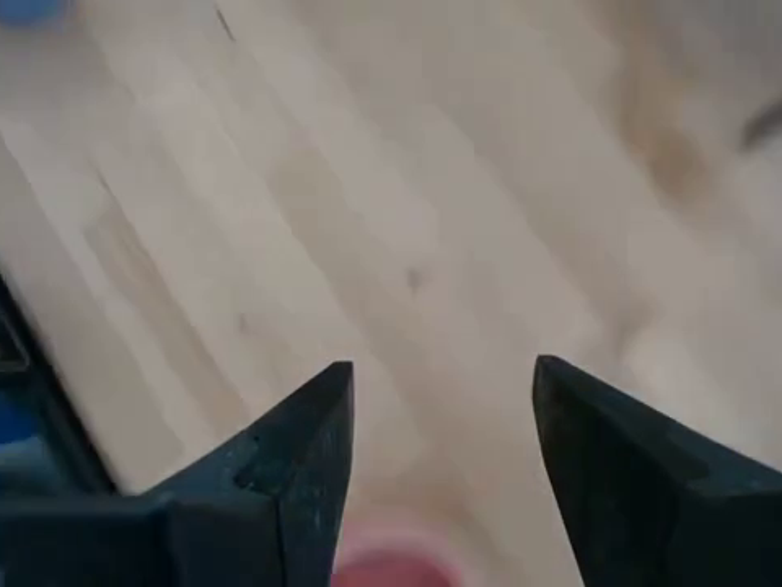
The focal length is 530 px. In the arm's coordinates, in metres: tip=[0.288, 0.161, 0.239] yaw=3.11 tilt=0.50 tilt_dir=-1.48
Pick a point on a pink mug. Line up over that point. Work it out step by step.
Pink mug: at (393, 560)
Where the gripper would land: (435, 370)
Error right in the picture: about -0.027 m
Error up in the picture: about -0.120 m
Picture right, in the arm's axes = (cos(yaw), sin(yaw)) = (cos(3.11), sin(3.11)) = (-1.000, 0.032)
Picture up, in the arm's axes = (-sin(yaw), cos(yaw)) = (-0.032, -1.000)
Move = error right * picture right + error up * picture up = -0.027 * (-1.000, 0.032) + (-0.120) * (-0.032, -1.000) = (0.031, 0.119) m
Goal = tip + move = (0.288, 0.161) + (0.031, 0.119) = (0.319, 0.280) m
Length of the move = sqrt(0.031^2 + 0.119^2) = 0.123 m
Lined up to begin with (within 0.02 m)? 0.123 >= 0.02, so no
